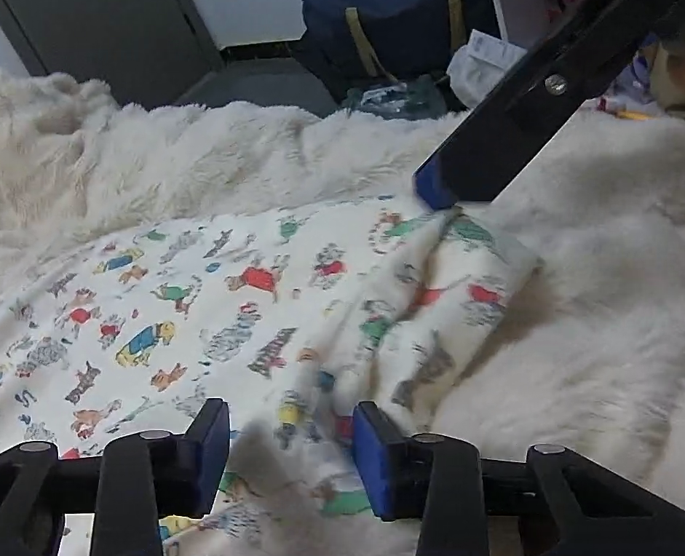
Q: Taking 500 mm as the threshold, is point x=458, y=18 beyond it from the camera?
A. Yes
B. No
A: A
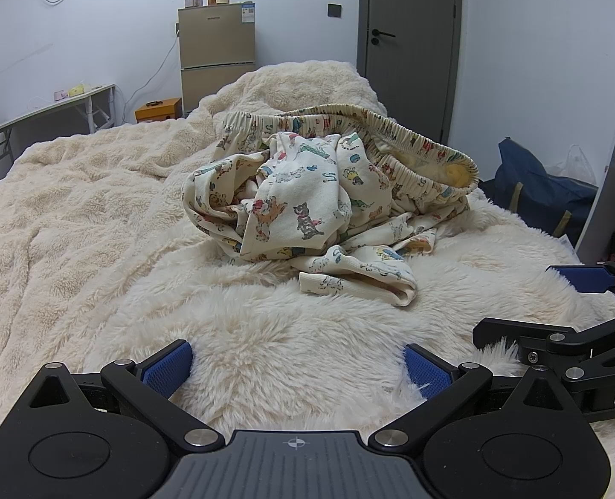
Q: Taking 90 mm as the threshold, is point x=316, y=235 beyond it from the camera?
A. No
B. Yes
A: B
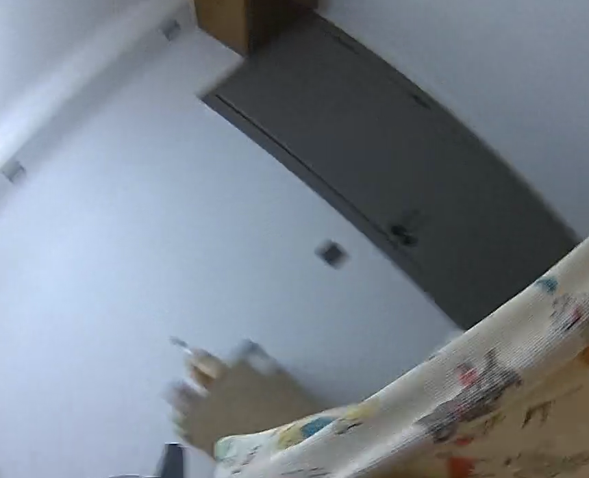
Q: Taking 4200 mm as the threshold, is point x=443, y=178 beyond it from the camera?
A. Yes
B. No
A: B
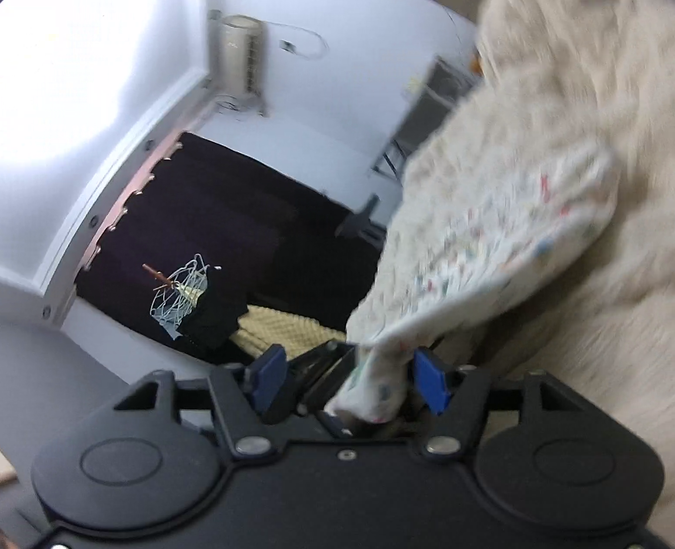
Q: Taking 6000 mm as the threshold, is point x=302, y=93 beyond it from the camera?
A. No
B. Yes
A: A
